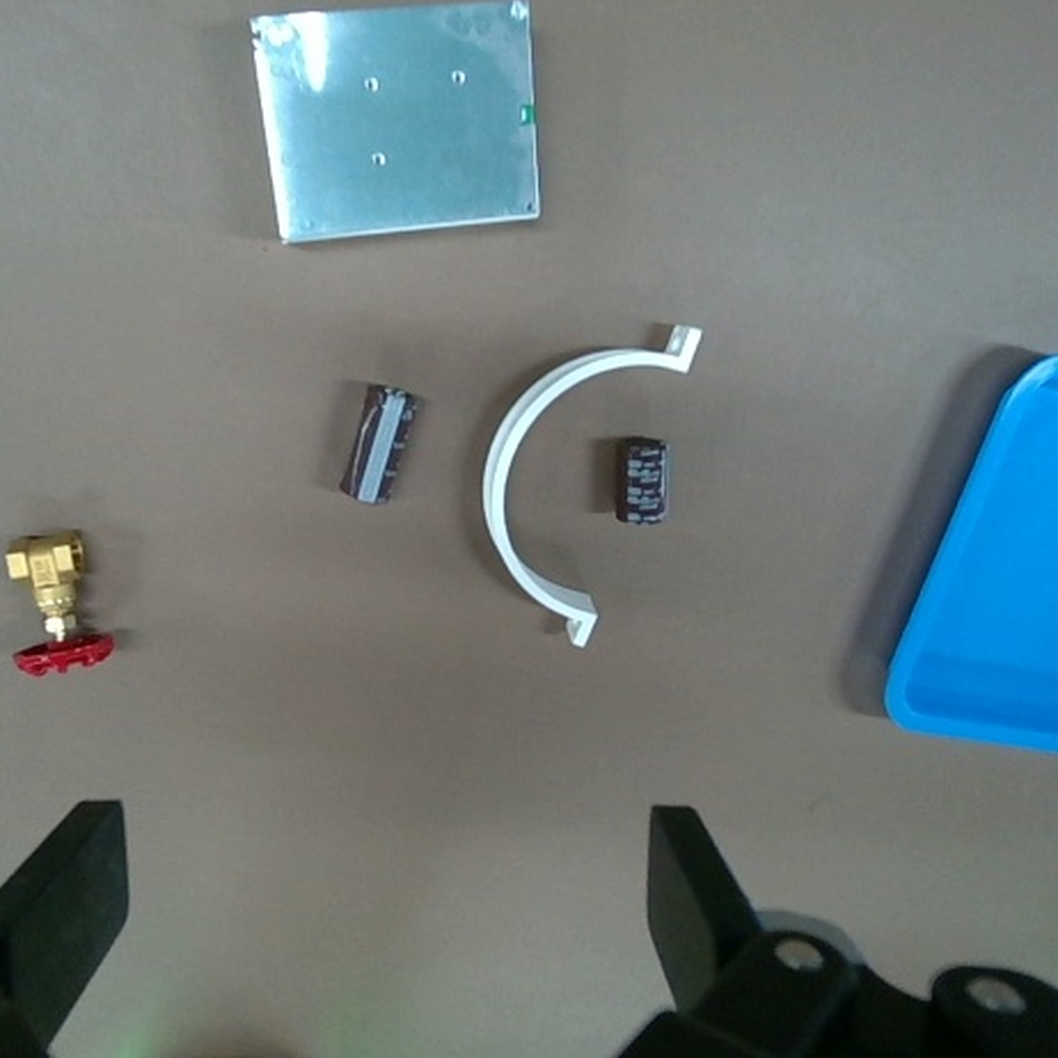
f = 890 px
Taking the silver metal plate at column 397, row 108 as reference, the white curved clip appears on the right side in the photo.
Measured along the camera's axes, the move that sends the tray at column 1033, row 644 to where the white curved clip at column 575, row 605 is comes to 0.34 m to the left, 0.04 m up and 0.09 m back.
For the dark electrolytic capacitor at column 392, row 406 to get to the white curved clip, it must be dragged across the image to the right.
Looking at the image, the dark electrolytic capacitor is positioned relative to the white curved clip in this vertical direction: up.
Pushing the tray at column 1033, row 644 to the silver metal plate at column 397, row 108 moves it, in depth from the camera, closer
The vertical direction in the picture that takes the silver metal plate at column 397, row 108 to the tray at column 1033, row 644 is down.
